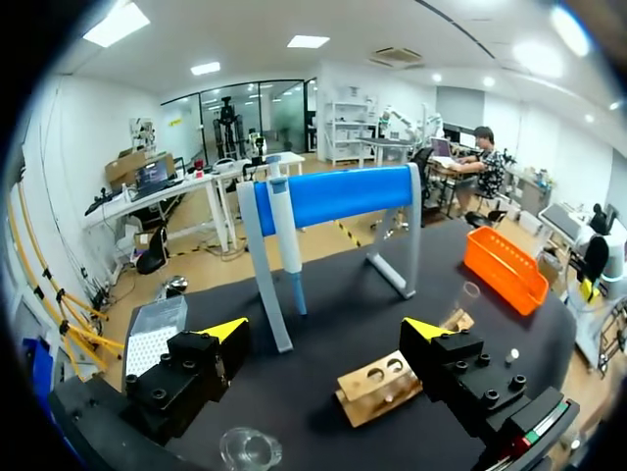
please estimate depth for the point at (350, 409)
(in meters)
0.234
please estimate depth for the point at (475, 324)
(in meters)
0.347
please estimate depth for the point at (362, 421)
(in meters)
0.218
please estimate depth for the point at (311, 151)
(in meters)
5.508
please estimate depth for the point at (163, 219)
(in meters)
2.296
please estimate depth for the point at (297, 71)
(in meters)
4.029
